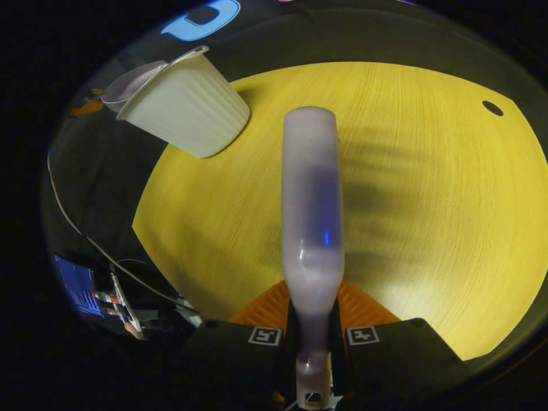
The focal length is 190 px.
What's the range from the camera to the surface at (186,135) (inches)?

9.0 in

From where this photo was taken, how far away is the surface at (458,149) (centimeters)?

10.7 cm

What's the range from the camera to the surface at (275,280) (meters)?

0.174 m

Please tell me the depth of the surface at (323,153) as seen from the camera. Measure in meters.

0.097 m

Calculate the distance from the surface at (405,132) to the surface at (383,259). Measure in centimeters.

15.8 cm

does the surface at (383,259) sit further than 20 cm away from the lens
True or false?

false

